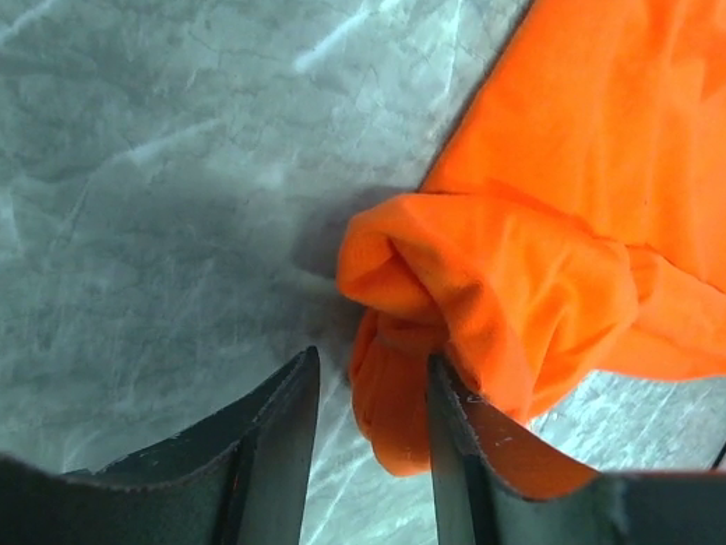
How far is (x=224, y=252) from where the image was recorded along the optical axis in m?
0.141

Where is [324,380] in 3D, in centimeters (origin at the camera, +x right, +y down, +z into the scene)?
(-1.2, 3.5, 17.7)

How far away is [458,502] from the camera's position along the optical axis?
77mm

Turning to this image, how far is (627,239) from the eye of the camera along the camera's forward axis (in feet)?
0.782

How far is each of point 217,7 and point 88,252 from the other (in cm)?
5.9

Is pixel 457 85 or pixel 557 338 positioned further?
pixel 557 338

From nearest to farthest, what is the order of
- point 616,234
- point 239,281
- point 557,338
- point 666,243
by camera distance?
point 239,281 < point 557,338 < point 616,234 < point 666,243

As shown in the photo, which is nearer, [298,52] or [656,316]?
[298,52]

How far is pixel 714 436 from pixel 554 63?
0.504 m

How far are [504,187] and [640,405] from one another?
25.8cm

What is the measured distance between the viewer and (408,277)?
149mm

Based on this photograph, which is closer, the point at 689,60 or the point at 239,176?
the point at 239,176

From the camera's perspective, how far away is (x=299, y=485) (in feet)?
0.397

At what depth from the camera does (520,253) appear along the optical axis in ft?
0.548

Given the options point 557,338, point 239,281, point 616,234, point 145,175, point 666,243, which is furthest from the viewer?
point 666,243

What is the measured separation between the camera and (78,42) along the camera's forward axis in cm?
10.8

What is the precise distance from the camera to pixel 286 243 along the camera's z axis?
0.151 metres

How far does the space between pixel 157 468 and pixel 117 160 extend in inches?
2.87

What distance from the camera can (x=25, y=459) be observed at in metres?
0.130

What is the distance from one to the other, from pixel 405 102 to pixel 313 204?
0.129 feet

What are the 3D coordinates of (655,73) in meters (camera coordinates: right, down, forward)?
(0.106, -0.072, 0.195)

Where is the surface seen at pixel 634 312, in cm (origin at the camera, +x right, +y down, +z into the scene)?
(10.7, 1.6, 20.9)

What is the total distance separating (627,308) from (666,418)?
0.830 ft
